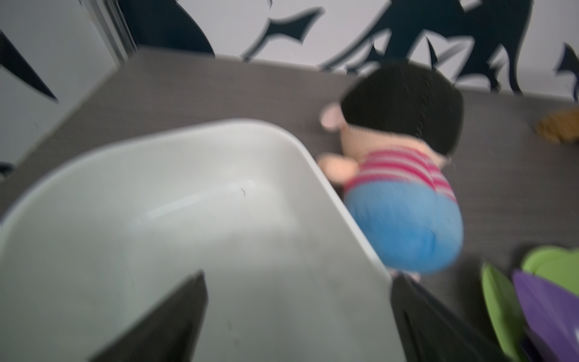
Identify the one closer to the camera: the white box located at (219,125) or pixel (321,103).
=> The white box located at (219,125)
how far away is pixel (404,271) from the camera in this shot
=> 134 mm
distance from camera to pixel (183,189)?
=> 170 mm
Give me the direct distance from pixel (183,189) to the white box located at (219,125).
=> 62 mm
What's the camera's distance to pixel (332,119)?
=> 199 mm
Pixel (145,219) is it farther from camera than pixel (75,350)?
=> Yes
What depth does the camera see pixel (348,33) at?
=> 367 mm
